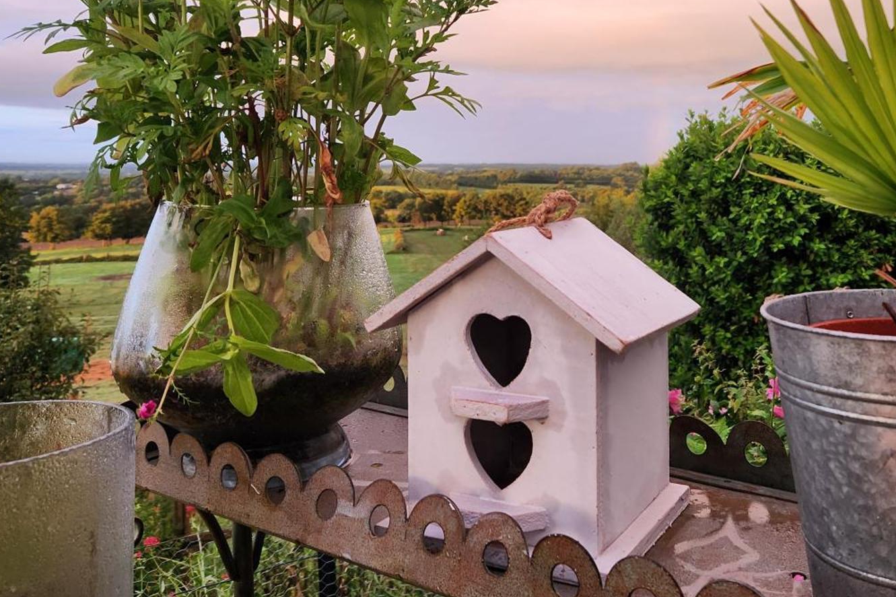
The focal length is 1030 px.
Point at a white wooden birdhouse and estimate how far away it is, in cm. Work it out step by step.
Position in the image: (543, 385)
Edge pixels: (487, 235), (610, 563)
Apparent size = √((610 − 487)² + (563 − 235)²) = 350 px
Physical size ≈ 27.0 cm
Depth = focal length × physical size / apparent size = 1030 × 27.0 / 350 = 79.5 cm
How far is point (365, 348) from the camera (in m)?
0.901
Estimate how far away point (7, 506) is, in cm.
46.2
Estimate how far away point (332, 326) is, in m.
0.882
